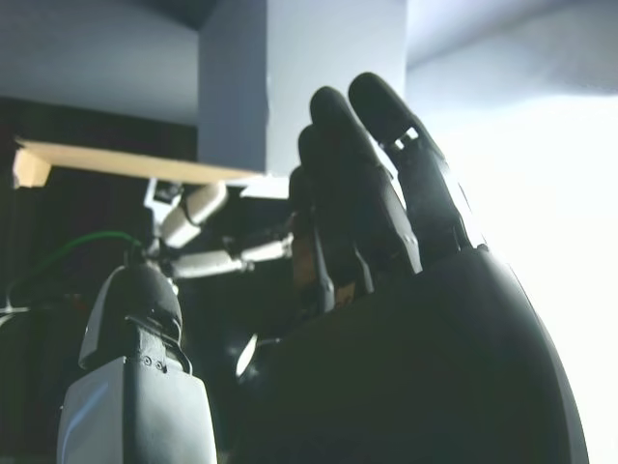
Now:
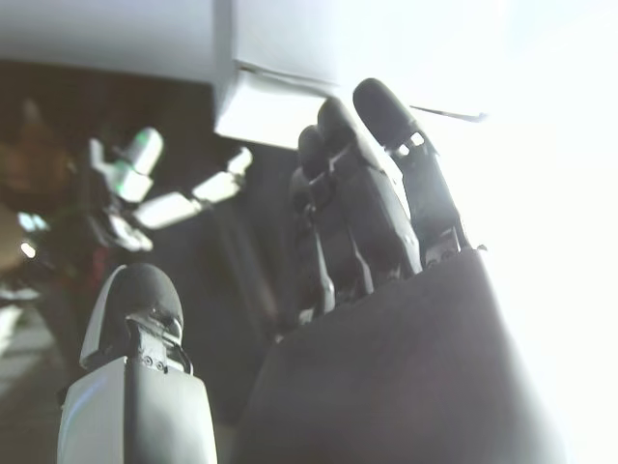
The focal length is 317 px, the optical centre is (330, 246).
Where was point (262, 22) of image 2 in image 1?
[279, 144]
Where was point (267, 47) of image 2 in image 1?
[281, 158]
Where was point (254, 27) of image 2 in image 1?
[275, 147]
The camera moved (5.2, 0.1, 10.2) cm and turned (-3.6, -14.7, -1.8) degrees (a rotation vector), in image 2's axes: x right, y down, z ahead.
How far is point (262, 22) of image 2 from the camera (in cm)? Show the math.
In image 1: (279, 144)
Lens distortion: small
With the camera's turn undone = (279, 144) rotated by (3.6, 14.7, 1.8) degrees = (364, 122)
Parallax in x = 364 - 262 = 102 px
Pixels from centre = 364 - 330 = 34 px
Depth = (focal length * move right - pixels from centre * move ahead) / parallax = (317 * 5.2 - 34 * 10.2) / 102 = (1648.4 - 346.8) / 102 = 1301.6 / 102 = 12.8 cm
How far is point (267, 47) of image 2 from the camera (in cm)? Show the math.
In image 1: (281, 158)
Lens distortion: small
With the camera's turn undone = (281, 158) rotated by (3.6, 14.7, 1.8) degrees = (366, 136)
Parallax in x = 366 - 267 = 99 px
Pixels from centre = 366 - 330 = 36 px
Depth = (focal length * move right - pixels from centre * move ahead) / parallax = (317 * 5.2 - 36 * 10.2) / 99 = (1648.4 - 367.2) / 99 = 1281.2 / 99 = 12.9 cm
